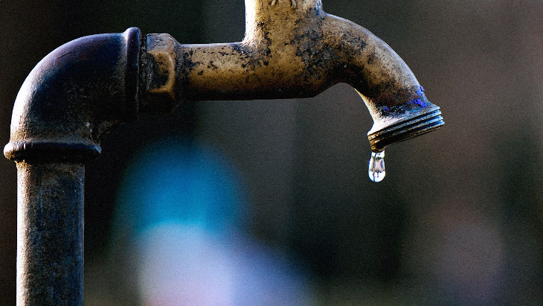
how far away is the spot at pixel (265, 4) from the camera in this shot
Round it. Looks like 9in.
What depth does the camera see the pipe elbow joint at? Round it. I'd estimate 8in.
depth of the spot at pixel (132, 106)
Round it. 8in.
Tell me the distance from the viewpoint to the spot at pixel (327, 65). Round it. Roughly 9in from the viewpoint.
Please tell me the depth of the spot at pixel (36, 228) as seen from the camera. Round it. Estimated at 8in.
